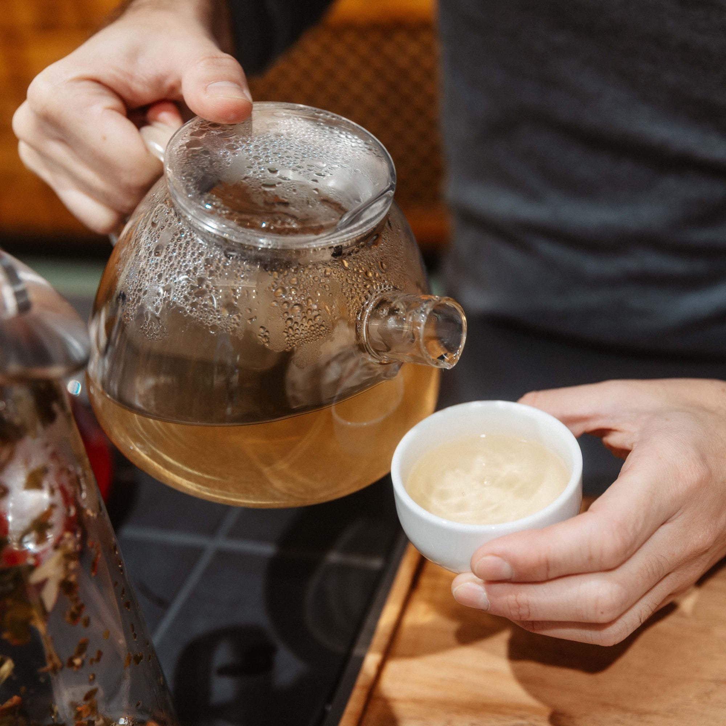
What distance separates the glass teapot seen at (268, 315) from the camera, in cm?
The depth is 40.4 cm.
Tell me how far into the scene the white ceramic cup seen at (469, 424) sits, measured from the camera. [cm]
Estimated at 43.7 cm.
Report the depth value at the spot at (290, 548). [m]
The camera is 0.561 m from the spot at (290, 548).
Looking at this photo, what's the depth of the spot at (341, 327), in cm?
Approximately 40.9 cm.
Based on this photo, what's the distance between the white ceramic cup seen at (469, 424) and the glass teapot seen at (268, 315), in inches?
The distance is about 3.6 in.
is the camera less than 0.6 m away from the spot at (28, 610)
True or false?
true
